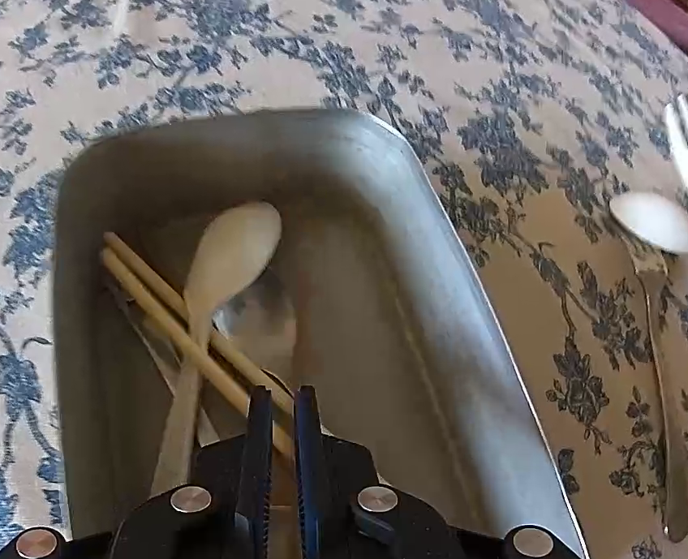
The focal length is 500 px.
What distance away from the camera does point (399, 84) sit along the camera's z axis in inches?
11.27

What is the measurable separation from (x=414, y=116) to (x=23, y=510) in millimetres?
266

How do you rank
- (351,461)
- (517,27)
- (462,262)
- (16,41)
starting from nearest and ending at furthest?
1. (351,461)
2. (462,262)
3. (16,41)
4. (517,27)

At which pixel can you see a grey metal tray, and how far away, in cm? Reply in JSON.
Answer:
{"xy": [448, 230], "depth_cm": 15.6}

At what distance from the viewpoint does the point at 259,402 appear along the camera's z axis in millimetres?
114

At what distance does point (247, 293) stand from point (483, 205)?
0.131 metres

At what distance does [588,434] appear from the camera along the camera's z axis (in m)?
0.185

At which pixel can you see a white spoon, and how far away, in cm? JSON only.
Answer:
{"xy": [237, 246], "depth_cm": 18.1}

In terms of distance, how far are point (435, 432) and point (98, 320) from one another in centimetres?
12.8

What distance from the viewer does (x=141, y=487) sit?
144 millimetres

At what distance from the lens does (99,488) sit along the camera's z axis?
4.81 inches

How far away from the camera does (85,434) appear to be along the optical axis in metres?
0.121

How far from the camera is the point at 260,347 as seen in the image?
17.1 cm

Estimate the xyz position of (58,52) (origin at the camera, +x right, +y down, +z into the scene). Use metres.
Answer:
(-0.180, -0.149, 0.260)

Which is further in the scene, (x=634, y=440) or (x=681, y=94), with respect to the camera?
(x=681, y=94)

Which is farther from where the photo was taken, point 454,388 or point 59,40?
point 59,40

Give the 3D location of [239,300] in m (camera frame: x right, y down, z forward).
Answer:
(-0.036, 0.007, 0.171)

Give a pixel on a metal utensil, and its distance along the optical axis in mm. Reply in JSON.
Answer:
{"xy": [659, 376], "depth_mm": 206}

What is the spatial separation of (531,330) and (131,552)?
18.4cm

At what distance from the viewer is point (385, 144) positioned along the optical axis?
0.591ft
